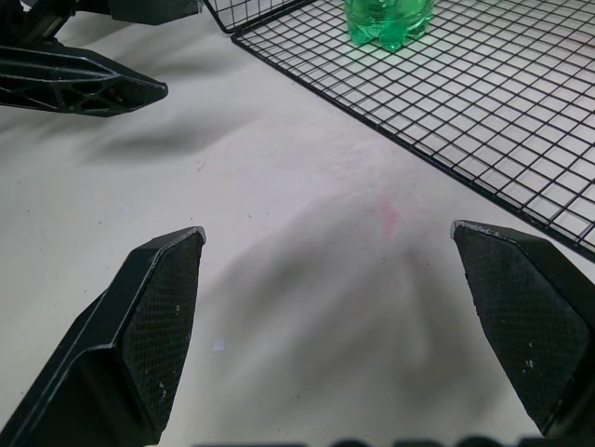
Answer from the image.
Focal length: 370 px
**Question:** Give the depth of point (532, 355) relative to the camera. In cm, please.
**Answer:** 7.0 centimetres

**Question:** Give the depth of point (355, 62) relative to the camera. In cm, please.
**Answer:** 25.3 centimetres

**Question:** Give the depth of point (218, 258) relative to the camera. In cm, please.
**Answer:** 16.3 centimetres

